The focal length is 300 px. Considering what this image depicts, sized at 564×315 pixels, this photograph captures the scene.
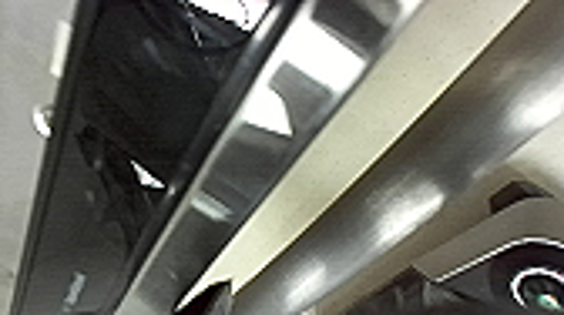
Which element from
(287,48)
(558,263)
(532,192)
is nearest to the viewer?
(287,48)

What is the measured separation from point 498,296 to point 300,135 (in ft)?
1.22

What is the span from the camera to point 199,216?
0.754 ft

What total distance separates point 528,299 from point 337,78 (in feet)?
1.28

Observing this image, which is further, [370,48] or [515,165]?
[515,165]

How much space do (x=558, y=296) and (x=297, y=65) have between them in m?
0.40

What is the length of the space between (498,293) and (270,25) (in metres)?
0.42

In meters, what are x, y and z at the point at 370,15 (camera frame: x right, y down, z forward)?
(0.044, -0.071, 0.150)

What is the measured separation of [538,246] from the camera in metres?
0.35

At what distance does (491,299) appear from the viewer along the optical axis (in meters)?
0.41

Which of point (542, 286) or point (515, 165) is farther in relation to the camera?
point (515, 165)

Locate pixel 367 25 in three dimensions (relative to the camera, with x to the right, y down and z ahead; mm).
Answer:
(43, -67, 153)

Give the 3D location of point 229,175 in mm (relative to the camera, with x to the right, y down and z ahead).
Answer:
(-35, 13, 206)

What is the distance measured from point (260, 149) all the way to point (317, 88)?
0.05m

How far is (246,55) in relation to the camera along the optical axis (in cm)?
16.8

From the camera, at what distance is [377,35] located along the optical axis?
155mm

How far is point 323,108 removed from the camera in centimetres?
17.6

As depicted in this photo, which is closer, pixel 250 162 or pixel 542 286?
pixel 250 162

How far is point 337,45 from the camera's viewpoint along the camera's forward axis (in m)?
0.16

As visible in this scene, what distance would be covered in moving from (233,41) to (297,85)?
0.143ft

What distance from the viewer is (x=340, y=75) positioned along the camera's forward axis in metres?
0.17

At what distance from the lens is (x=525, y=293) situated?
35.0 centimetres

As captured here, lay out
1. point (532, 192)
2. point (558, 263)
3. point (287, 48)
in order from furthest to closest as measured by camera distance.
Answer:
point (532, 192) → point (558, 263) → point (287, 48)
